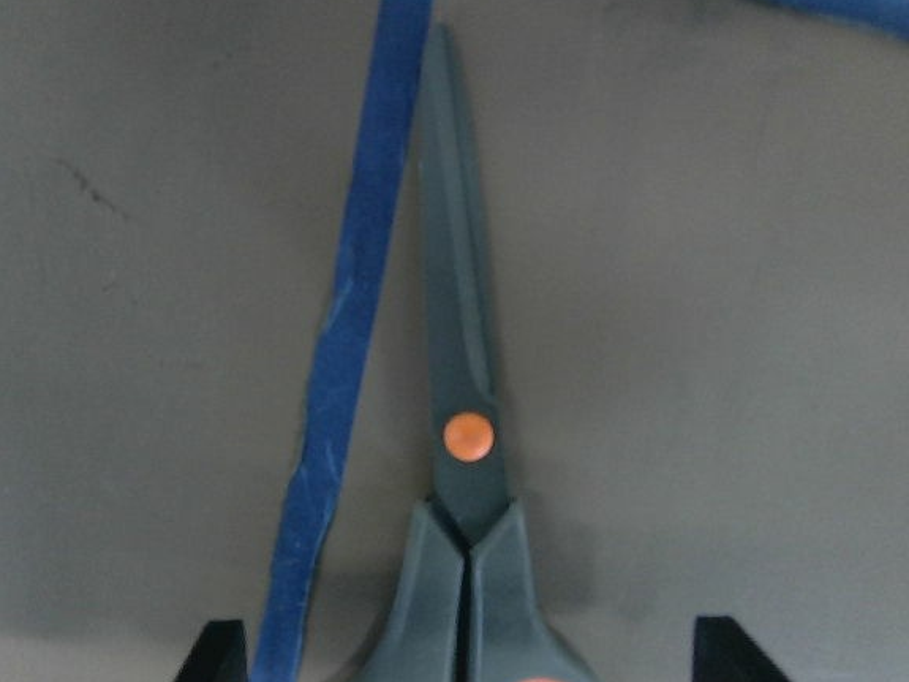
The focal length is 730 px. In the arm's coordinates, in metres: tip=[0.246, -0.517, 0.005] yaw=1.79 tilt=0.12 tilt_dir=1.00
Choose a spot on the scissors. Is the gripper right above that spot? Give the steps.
Scissors: at (468, 640)
Spot straight below the gripper: (464, 635)
Error right in the image ~ 0.001 m
Error up in the image ~ -0.001 m
Image right, in the arm's axes = (cos(yaw), sin(yaw)) = (cos(1.79), sin(1.79)) = (-0.217, 0.976)
Image up, in the arm's axes = (-sin(yaw), cos(yaw)) = (-0.976, -0.217)
Move = error right * image right + error up * image up = 0.001 * (-0.217, 0.976) + (-0.001) * (-0.976, -0.217) = (0.001, 0.001) m
Goal = tip + move = (0.246, -0.517) + (0.001, 0.001) = (0.247, -0.516) m
Length of the move = sqrt(0.001**2 + 0.001**2) = 0.001 m
Lined up (within 0.02 m)? 0.001 < 0.02, so yes
